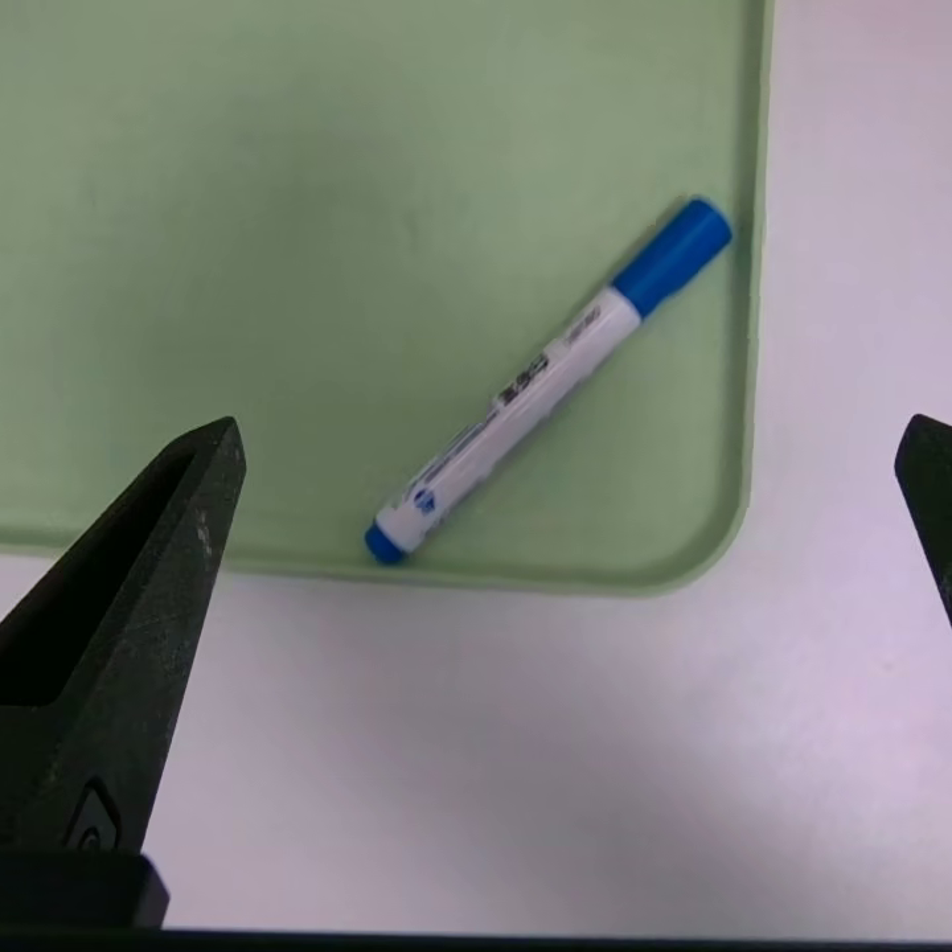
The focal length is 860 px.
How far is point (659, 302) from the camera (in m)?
0.26
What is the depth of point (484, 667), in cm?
27.3
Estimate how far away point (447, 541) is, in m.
0.27
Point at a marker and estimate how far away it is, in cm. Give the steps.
Pixel: (694, 236)
Opposite edges: (374, 556), (718, 212)
Apparent span = √((718 − 374)² + (556 − 212)²) = 486 px
True span ≈ 14.4 cm
Depth = focal length × true span / apparent span = 860 × 14.4 / 486 = 25.5 cm
